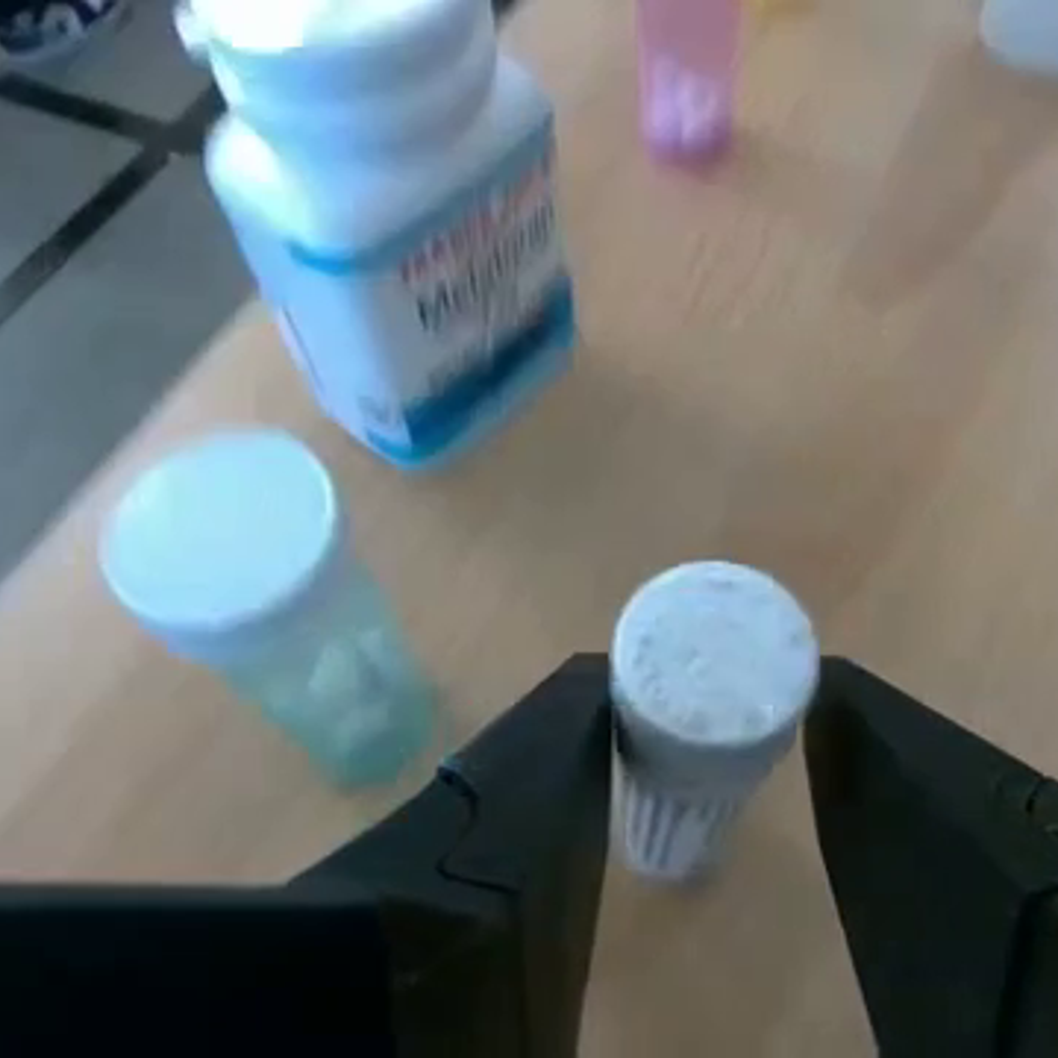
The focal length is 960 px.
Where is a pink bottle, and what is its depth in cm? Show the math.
Position in the image: (686, 72)
Edges: (639, 82), (736, 82)
Size in the image = 736 − 639 = 97 px
Actual size ≈ 2.3 cm
Distance = focal length × actual size ÷ size in the image = 960 × 2.3 ÷ 97 = 22.8 cm
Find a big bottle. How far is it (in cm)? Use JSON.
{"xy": [398, 239], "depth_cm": 14.1}
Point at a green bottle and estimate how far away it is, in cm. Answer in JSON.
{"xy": [251, 589], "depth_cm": 10.4}
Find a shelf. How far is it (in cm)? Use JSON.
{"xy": [1018, 442], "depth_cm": 18.4}
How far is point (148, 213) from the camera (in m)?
1.686
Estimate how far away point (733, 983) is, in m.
0.138
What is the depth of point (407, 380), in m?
0.163
